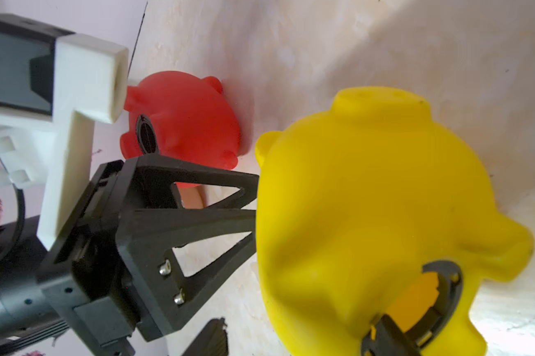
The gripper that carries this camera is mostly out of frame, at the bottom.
fingertip offset to the yellow piggy bank at (332, 273): right: 0.4 in, then up: 0.9 in, then forward: 0.1 in
